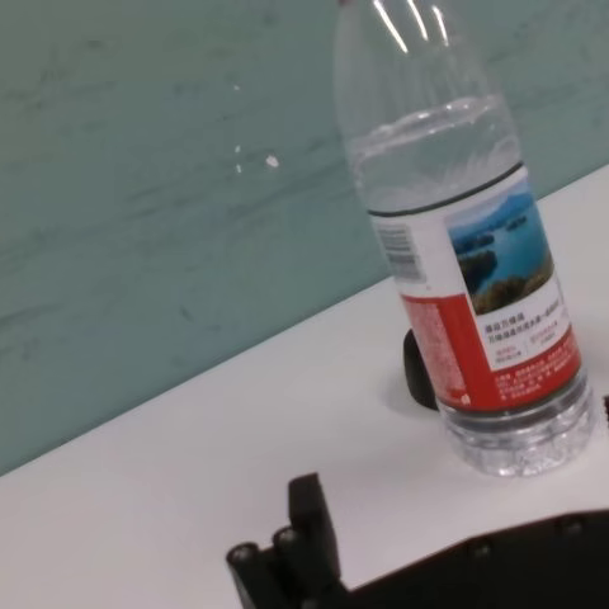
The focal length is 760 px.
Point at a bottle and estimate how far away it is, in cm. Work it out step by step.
Pixel: (426, 121)
Endpoints: (384, 252), (535, 208)
Apparent size = sqrt((535 - 384)**2 + (252 - 208)**2) = 157 px
True size ~ 5.8 cm
Distance = focal length * true size / apparent size = 760 * 5.8 / 157 = 28.1 cm
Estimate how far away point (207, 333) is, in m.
0.569
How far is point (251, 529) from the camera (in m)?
0.360
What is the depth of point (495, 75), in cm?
62.3
